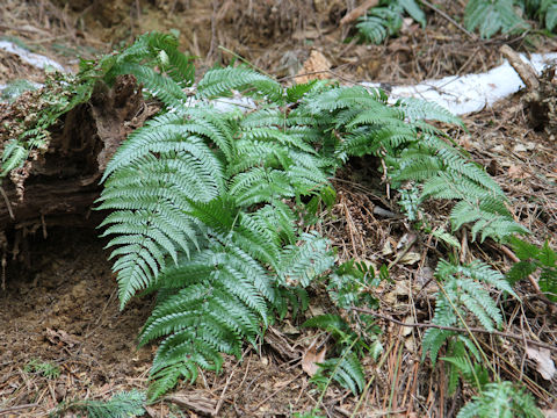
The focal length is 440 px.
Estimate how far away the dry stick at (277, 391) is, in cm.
221.1
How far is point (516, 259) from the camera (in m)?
2.634
